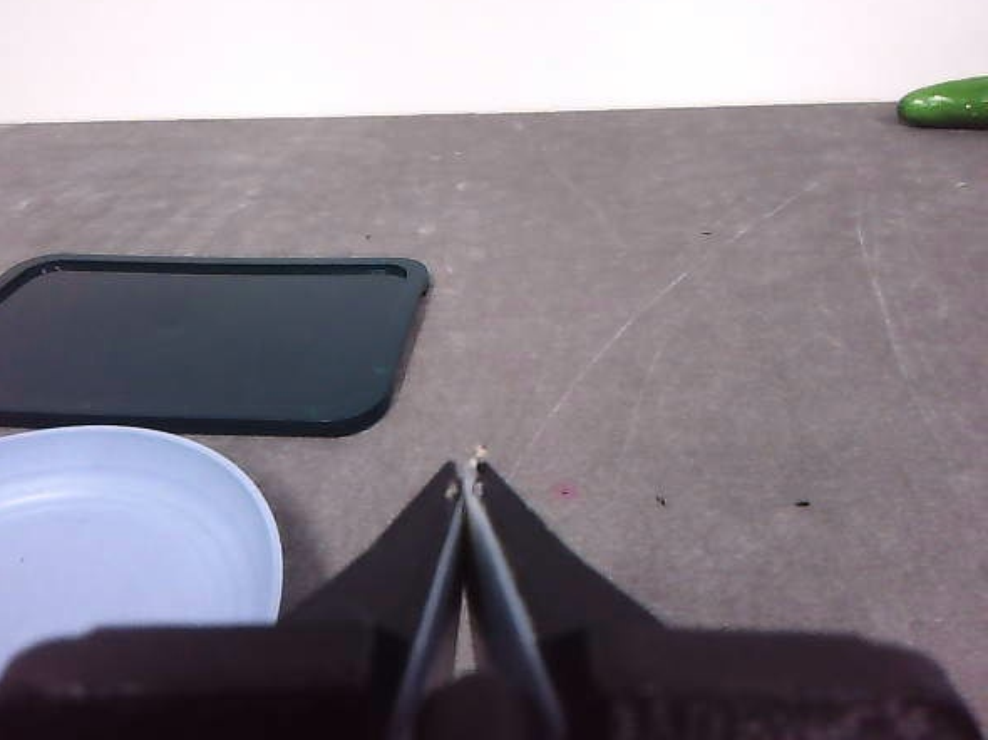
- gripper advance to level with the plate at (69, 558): 0.133 m
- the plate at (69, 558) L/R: left
